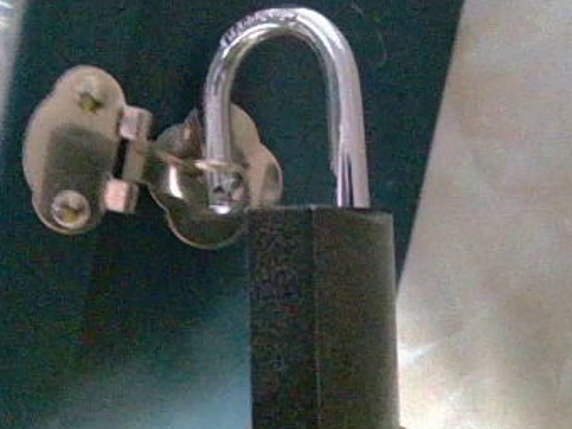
Q1. Distance, point <436, 266> to the small metal hasp at <93, 155>?
A1. 6.4cm

Q2. Of the small metal hasp at <93, 155> and the padlock at <320, 357>, which is a longer way from the camera?
A2. the small metal hasp

Q3. Please determine how far apart the padlock at <320, 357> and point <221, 36> are.
A3. 5.5cm

Q4. How far is point <295, 125> from where the picture was taken?
A4. 11.1cm

Q5. How far away does point <221, 36> sit from the point where this was shot?
A5. 10.1cm

Q6. Point <73, 179> or point <233, 413>, farther from camera?
A6. point <233, 413>

Q7. which of point <128, 170> and point <436, 266> does the camera see from farther away
A7. point <436, 266>

Q8. What depth does the camera see point <219, 170> at?
A8. 9.8cm

